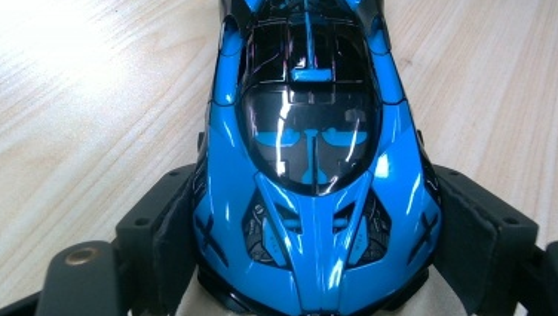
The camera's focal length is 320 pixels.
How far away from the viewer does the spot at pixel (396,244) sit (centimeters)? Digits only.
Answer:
8.1
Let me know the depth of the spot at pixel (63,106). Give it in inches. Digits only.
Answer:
5.2
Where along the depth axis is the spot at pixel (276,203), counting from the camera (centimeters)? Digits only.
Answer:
8.6
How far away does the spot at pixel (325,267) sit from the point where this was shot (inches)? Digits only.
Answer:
3.1
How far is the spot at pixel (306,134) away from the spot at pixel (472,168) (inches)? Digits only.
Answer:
2.7
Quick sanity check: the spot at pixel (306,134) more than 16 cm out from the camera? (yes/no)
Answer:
no
